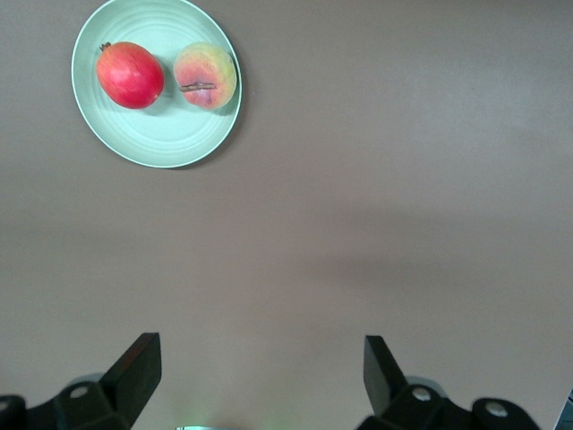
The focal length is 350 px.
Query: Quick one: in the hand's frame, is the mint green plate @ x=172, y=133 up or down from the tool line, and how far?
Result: Up: 13.9 centimeters.
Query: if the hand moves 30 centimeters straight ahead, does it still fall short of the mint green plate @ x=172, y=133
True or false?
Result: True.
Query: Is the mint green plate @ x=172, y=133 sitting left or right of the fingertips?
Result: Left.
